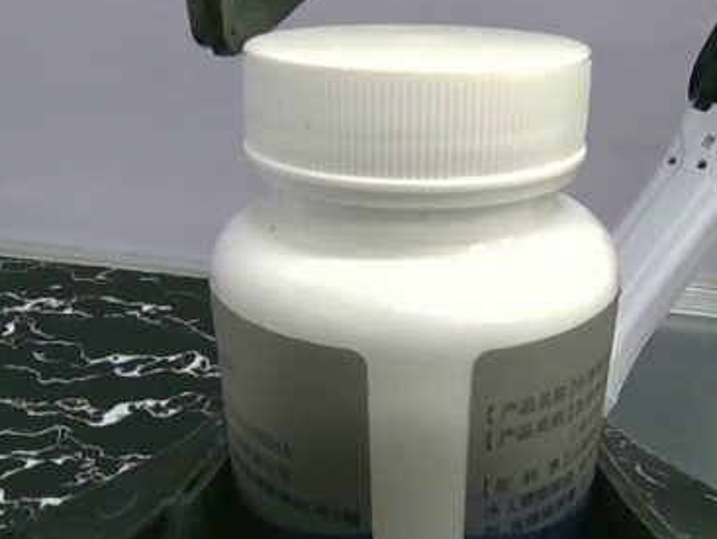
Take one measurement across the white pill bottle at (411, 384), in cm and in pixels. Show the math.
Actual size ≈ 4.5 cm
Opposite edges: (224, 384), (604, 384)
Size in pixels = 604 - 224 = 380 px
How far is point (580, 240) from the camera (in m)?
0.087
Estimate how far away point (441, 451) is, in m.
0.082
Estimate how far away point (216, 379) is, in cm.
64.5
